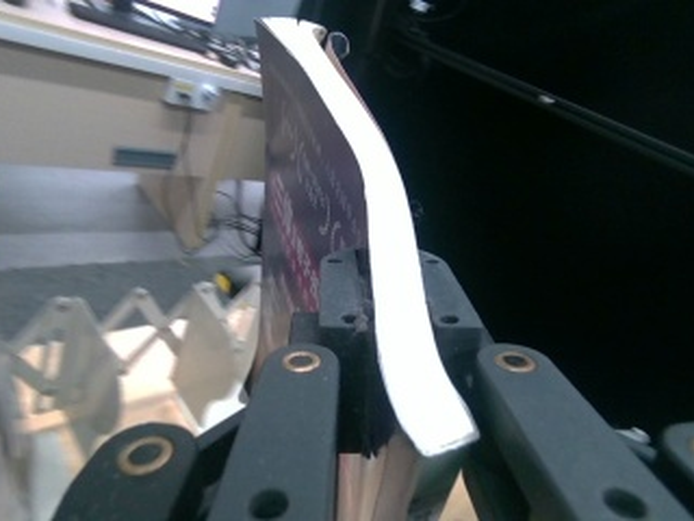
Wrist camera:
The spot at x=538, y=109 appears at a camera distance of 1.27 metres.
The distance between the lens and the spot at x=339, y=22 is 1.48 metres.
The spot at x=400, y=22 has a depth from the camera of 1.54 metres.
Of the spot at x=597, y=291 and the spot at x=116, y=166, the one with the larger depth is the spot at x=116, y=166.
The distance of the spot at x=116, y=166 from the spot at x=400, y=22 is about 1.06 metres.
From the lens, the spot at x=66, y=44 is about 1.25 metres away.
